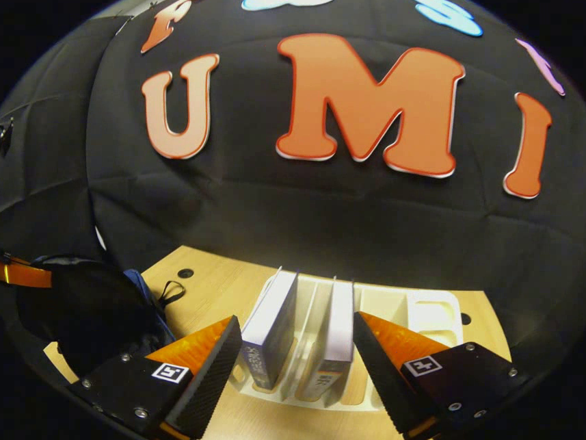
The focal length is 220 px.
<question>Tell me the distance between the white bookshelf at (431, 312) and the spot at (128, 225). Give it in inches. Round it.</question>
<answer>38 inches</answer>
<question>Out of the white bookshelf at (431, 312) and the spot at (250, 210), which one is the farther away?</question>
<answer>The spot at (250, 210)</answer>
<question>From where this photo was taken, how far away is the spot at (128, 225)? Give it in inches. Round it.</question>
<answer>26 inches</answer>
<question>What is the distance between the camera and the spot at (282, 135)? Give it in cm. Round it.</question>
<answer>41 centimetres</answer>
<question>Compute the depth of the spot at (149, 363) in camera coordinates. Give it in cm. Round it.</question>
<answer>6 centimetres</answer>
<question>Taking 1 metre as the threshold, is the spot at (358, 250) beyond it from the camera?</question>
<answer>No</answer>
